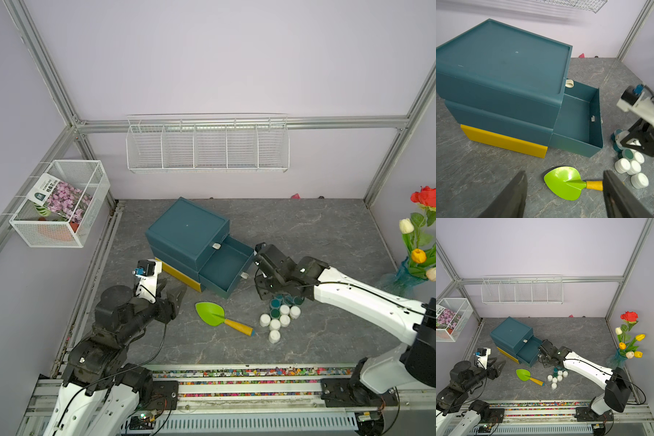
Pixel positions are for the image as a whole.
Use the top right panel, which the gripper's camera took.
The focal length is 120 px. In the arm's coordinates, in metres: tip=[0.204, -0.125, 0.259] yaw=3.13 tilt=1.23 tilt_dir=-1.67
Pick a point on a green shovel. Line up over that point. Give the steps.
Green shovel: pixel (565, 182)
Going straight down, the gripper lands at: (537, 210)
Gap right in the image ≈ 0.064 m
Gap up in the image ≈ 0.055 m
Image right, in the arm's axes = (cos(yaw), sin(yaw)) = (cos(3.13), sin(3.13)) = (-1.000, 0.012)
Image up, in the arm's axes = (-sin(yaw), cos(yaw)) = (-0.012, -1.000)
Move = gap right × image right + gap up × image up = 0.064 × (-1.000, 0.012) + 0.055 × (-0.012, -1.000) = (-0.065, -0.054) m
Target = tip + move = (0.204, -0.125) + (-0.065, -0.054) = (0.139, -0.179) m
Length of the move = √((-0.065)² + (-0.054)²) = 0.085 m
Lined up before moving (within 0.02 m)? 0.085 ≥ 0.02, so no
